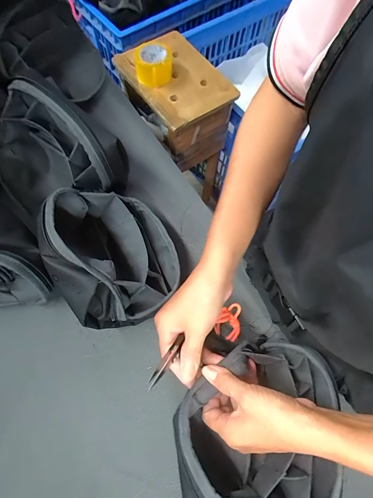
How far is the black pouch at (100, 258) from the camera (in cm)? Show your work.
Edge pixels: (41, 256), (178, 256)
Actual span ≈ 16.4 cm
Span in the image = 178 - 41 = 137 px
Focal length ≈ 280 px
Depth = focal length × actual span / span in the image = 280 × 16.4 / 137 = 33.5 cm
